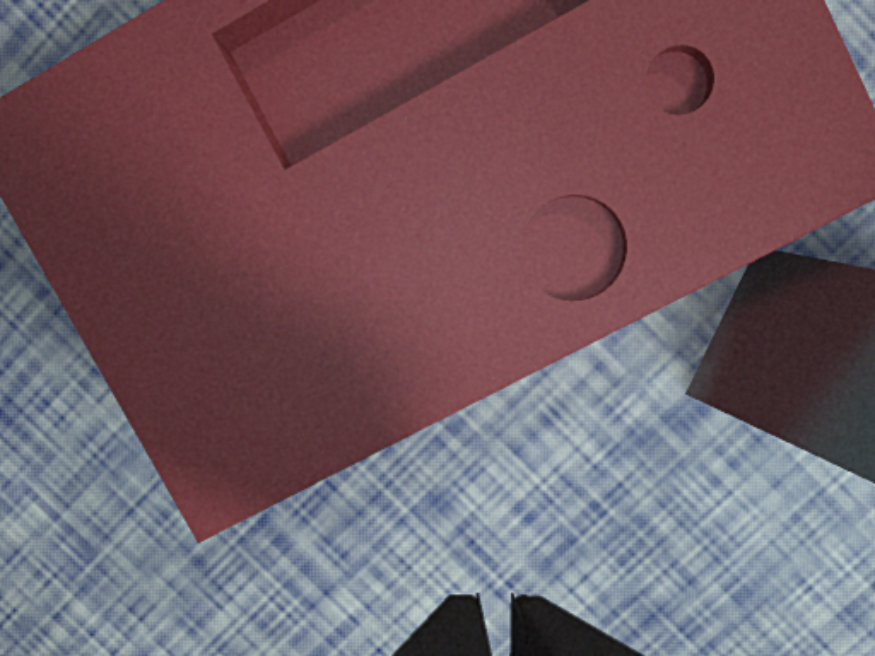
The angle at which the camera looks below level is 84 deg.
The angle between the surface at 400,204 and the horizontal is 0 deg.
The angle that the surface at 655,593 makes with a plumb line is 90 deg.
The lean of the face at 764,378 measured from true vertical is 33 deg.
